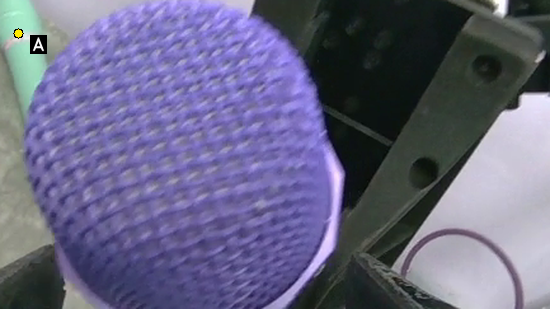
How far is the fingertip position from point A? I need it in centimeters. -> 44.1 cm
